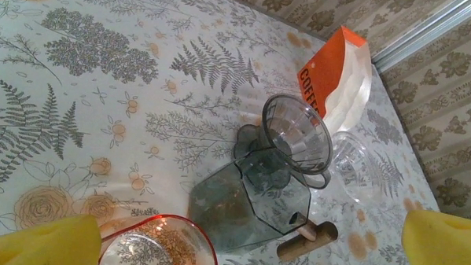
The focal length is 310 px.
Tool tip moves 33 centimetres along its heading. Still short of the wooden handle afterwards? no
If the gripper were to line up with the wooden handle, would it shift left or right? right
